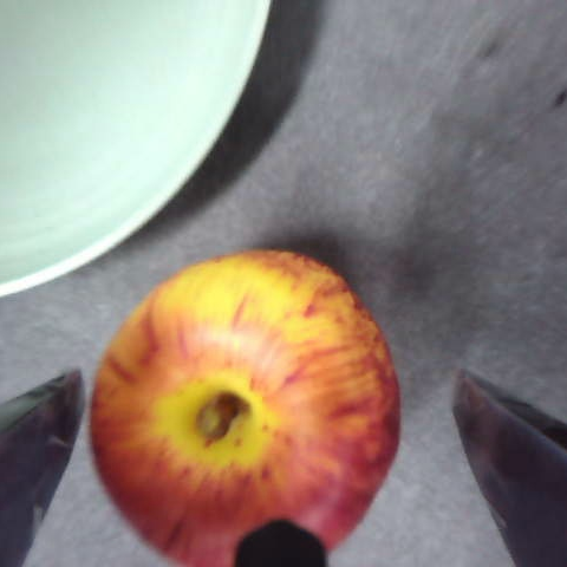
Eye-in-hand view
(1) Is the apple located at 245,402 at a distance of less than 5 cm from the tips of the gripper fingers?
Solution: yes
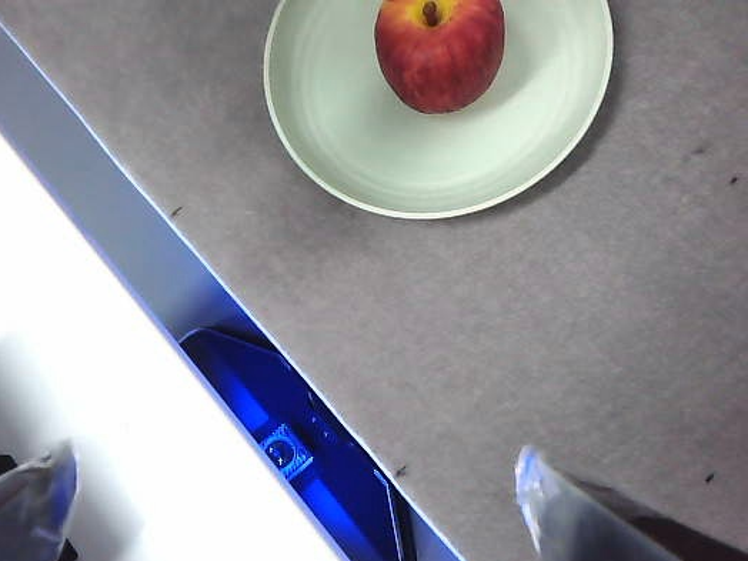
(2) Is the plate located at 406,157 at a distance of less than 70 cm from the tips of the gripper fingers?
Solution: yes
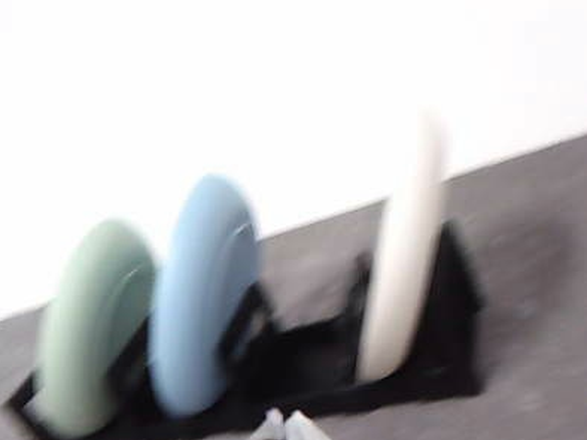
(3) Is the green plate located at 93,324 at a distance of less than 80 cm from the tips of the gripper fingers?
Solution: yes
